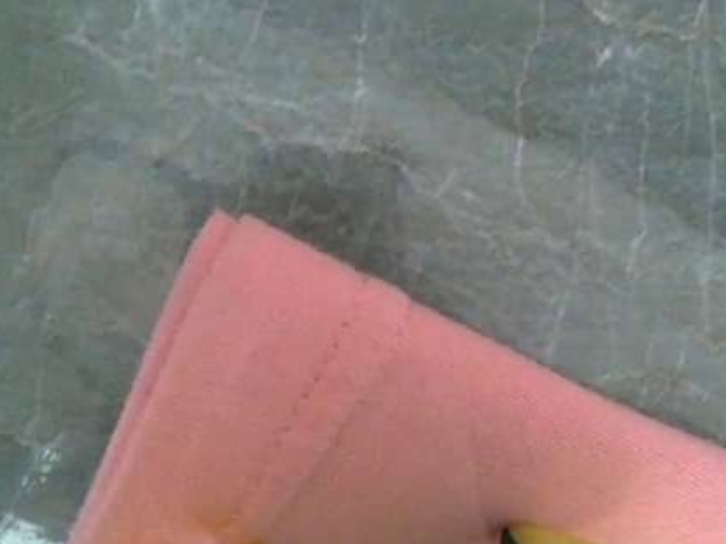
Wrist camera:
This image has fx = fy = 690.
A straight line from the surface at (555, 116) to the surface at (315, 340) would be 0.044 m long.
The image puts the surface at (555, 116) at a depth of 0.094 m.
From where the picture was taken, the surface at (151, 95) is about 0.089 m away.
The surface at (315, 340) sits 0.088 m from the camera.
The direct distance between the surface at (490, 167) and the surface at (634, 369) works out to 0.036 m.
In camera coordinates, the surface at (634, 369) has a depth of 0.097 m.
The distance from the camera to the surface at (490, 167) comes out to 0.094 m.
